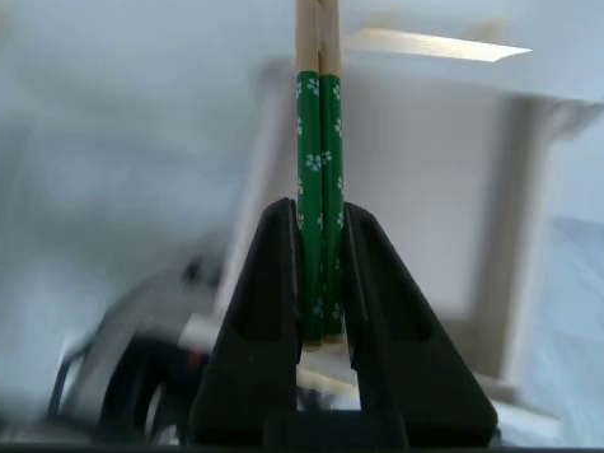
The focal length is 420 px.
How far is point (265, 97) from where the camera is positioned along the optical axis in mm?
521

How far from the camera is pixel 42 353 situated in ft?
3.629

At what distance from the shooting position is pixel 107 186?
1.125 meters

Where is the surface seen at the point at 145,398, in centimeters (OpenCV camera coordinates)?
(-29.9, 32.9, 78.4)

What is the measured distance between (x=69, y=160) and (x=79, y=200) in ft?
0.407

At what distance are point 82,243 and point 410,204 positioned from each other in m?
0.904

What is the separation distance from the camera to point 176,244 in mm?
1066

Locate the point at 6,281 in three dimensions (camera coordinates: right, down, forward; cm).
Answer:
(-83.0, 15.6, 113.8)

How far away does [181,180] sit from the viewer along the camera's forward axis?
109.1 centimetres

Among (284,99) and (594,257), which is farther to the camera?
(594,257)

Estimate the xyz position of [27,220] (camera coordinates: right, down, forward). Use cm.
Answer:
(-77.7, -1.6, 114.7)

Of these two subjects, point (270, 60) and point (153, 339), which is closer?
point (270, 60)

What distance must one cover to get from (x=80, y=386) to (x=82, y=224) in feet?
1.570

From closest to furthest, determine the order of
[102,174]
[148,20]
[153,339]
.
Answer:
[148,20], [153,339], [102,174]

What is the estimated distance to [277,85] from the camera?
1.590 ft

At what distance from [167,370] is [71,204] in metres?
0.607

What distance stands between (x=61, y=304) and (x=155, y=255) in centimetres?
30.2

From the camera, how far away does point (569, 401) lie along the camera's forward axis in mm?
838

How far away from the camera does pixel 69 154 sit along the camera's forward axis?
3.803ft

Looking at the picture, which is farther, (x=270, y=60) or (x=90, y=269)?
(x=90, y=269)

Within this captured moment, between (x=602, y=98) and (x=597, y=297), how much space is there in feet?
2.208

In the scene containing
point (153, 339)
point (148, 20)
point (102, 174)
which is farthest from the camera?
point (102, 174)

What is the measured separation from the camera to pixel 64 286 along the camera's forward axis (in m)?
1.103
